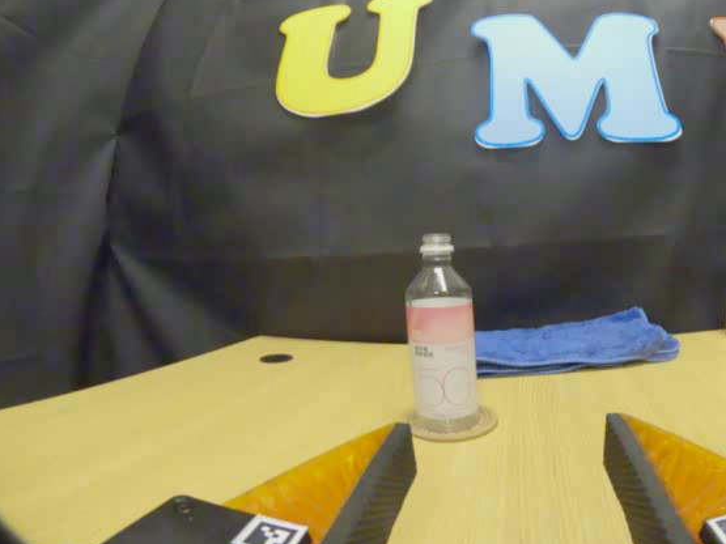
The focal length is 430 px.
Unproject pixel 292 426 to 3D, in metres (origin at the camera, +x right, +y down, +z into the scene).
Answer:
(-0.091, 0.196, 0.445)

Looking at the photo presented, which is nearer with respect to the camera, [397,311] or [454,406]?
[454,406]

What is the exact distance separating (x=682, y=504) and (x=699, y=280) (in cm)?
72.6

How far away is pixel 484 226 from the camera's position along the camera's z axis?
70.6 centimetres

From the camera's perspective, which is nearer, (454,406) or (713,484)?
(713,484)

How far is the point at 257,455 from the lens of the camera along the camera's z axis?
1.218 feet

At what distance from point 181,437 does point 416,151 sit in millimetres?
647

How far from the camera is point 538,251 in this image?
26.54 inches

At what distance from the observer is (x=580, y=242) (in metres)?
0.644

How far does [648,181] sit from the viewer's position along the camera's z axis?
1.911ft

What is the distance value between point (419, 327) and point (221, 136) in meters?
0.763

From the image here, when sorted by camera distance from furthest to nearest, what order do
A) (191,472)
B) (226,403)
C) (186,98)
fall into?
(186,98) > (226,403) > (191,472)

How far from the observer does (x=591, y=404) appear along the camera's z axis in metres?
0.397

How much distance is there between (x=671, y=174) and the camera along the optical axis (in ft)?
1.856

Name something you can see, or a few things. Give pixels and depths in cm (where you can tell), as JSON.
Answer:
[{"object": "clear water bottle", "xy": [442, 336]}, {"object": "folded blue towel", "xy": [576, 341], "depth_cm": 56.1}, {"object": "round coaster", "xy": [454, 429], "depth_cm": 38.4}]

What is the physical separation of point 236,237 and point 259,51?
0.502 meters

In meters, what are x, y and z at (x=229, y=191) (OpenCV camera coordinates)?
(-0.309, -0.192, 0.897)

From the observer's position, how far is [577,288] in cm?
66.2
